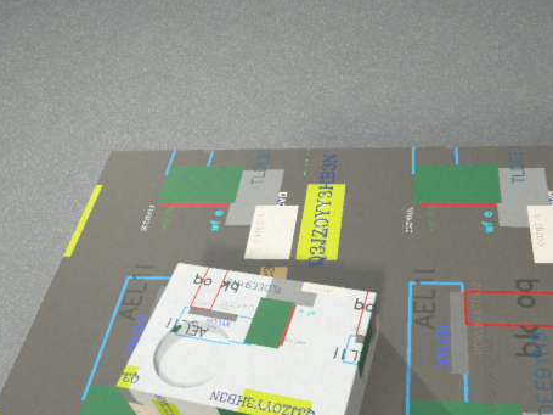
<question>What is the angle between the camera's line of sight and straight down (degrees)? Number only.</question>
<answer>45</answer>
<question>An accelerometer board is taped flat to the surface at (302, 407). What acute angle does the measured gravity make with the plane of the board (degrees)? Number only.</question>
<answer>90</answer>
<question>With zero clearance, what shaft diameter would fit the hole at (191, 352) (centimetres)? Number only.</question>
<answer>4.1</answer>
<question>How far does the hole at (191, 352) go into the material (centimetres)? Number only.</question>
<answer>0.4</answer>
